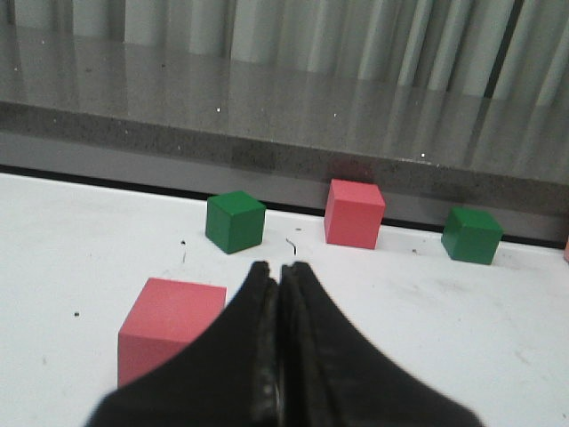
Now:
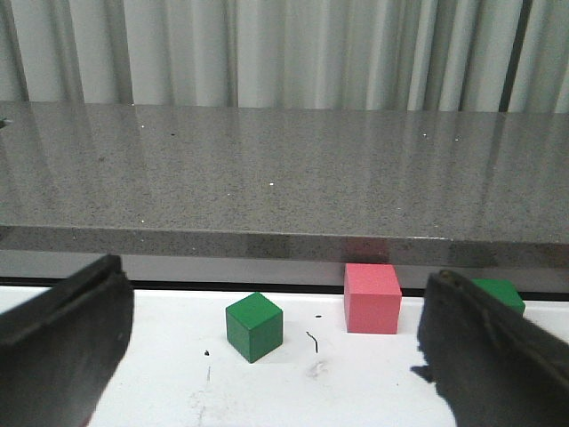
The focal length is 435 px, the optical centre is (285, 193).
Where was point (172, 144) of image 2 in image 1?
[162, 72]
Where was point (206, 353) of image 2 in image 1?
[183, 242]
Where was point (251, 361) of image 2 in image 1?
[228, 252]
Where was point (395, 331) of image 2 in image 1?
[373, 246]
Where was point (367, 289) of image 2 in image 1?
[352, 198]
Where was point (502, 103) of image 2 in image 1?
[487, 92]
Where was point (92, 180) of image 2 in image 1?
[77, 82]
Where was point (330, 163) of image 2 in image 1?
[321, 105]
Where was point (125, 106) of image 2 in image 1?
[115, 42]
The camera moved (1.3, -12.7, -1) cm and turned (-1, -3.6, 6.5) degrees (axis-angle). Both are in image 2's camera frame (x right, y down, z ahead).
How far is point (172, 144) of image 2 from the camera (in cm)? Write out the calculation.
Match in image 1: (162, 72)
Lens distortion: small
With the camera's turn undone = (162, 72) rotated by (1, 3.6, -6.5) degrees = (177, 79)
Disparity in y = 79 - 144 = -65 px
Pixels from centre = 79 - 193 = -114 px
Depth = (focal length * move down - pixels from centre * move ahead) / disparity = (435 * (-12.7) - (-114) * (-1)) / (-65) = (-5524.5 - 114) / (-65) = -5638.5 / (-65) = 86.7 cm
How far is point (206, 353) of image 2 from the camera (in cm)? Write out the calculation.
Match in image 1: (183, 242)
Lens distortion: small
With the camera's turn undone = (183, 242) rotated by (1, 3.6, -6.5) degrees = (217, 243)
Disparity in y = 243 - 353 = -110 px
Pixels from centre = 243 - 193 = 50 px
Depth = (focal length * move down - pixels from centre * move ahead) / disparity = (435 * (-12.7) - 50 * (-1)) / (-110) = (-5524.5 - (-50)) / (-110) = -5474.5 / (-110) = 49.8 cm
